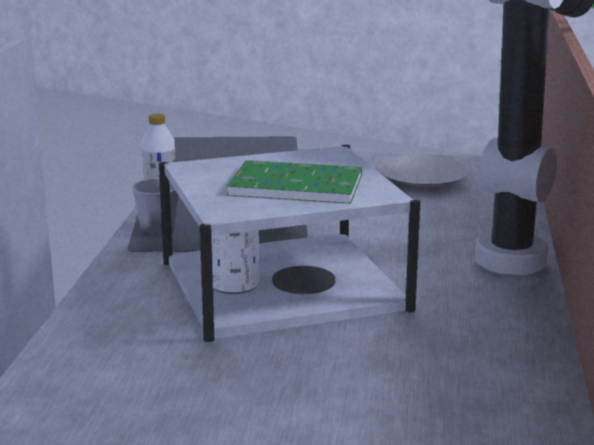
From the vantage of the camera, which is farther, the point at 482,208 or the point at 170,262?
the point at 482,208

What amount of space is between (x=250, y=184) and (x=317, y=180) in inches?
3.84

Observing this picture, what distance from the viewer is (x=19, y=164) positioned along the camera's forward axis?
2238 mm

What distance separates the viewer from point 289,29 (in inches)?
174.87

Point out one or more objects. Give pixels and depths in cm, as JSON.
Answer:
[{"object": "can", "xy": [236, 261], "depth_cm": 153.2}, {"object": "book", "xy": [295, 182], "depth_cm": 151.1}]

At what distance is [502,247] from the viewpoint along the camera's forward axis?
5.466ft

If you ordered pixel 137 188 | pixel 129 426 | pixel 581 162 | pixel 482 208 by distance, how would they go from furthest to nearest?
pixel 482 208
pixel 137 188
pixel 581 162
pixel 129 426

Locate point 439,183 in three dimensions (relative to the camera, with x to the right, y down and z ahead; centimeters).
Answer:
(26.8, -7.4, 200.4)

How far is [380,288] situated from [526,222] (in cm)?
26.2

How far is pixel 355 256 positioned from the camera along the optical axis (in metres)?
1.687

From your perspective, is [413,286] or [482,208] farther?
[482,208]

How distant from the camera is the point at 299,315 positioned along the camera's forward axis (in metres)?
1.489

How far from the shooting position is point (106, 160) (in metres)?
4.139

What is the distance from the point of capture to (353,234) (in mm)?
1816

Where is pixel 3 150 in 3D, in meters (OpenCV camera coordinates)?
(-0.594, -0.146, 2.152)

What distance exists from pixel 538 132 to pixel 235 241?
48.6 cm

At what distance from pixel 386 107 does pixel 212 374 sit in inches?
121.36

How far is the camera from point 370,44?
168.58 inches
